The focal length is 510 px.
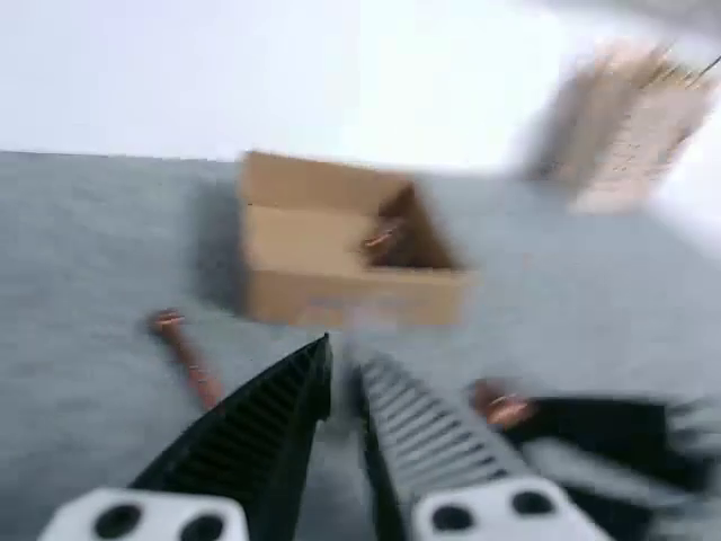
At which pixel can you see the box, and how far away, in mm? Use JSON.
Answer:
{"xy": [339, 295], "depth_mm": 328}

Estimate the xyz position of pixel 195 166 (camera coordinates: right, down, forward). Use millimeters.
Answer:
(-151, -94, 466)

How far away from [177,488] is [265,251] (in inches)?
12.46

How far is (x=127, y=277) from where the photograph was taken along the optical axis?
0.335 m

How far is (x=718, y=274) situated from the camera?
57.9 centimetres

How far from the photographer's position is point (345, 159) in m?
0.530

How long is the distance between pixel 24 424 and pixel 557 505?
10.11 inches

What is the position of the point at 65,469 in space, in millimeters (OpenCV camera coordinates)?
(-134, 91, 232)

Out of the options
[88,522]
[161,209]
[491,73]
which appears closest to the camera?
[88,522]

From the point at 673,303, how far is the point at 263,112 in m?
0.433

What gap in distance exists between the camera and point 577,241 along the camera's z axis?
549 millimetres

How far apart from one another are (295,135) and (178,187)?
0.415 ft

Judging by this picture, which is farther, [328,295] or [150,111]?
[150,111]

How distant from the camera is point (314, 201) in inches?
17.75

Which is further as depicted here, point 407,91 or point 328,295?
point 407,91

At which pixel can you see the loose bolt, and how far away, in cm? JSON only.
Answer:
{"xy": [186, 355], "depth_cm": 29.0}

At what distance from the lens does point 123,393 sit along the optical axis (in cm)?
26.9

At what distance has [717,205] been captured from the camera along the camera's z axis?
73.3cm

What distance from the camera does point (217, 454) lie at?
0.091 meters
